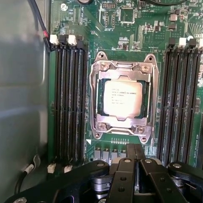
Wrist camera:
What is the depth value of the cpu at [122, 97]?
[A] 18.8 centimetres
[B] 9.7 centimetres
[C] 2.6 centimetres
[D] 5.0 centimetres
A
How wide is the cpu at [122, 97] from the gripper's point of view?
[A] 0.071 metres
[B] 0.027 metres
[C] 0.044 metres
C
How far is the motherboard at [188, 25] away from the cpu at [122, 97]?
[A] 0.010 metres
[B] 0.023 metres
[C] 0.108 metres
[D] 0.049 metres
C
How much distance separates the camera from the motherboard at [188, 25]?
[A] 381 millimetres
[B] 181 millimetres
B
